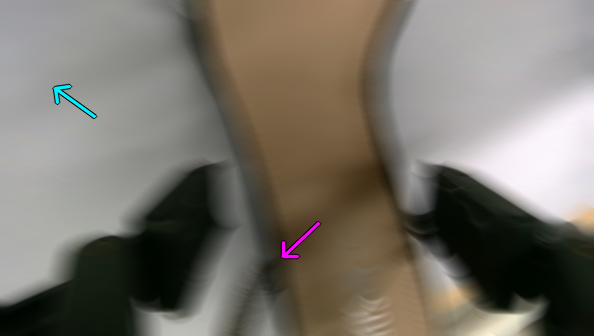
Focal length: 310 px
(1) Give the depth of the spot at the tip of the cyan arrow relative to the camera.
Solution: 114 mm
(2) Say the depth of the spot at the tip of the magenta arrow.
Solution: 111 mm
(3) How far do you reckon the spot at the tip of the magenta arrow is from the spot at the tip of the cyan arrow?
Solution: 107 mm
